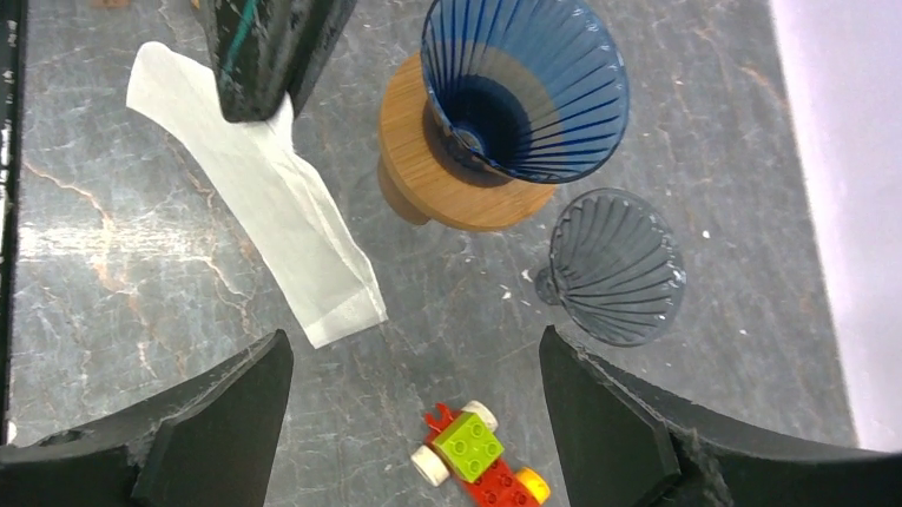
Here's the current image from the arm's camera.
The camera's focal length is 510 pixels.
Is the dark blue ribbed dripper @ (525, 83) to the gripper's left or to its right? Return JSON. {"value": "right"}
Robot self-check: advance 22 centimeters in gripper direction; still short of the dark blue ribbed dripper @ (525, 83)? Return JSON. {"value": false}
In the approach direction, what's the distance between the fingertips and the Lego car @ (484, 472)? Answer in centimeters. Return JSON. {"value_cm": 3.8}
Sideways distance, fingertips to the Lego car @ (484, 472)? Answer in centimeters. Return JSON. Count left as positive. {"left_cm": -4.5}
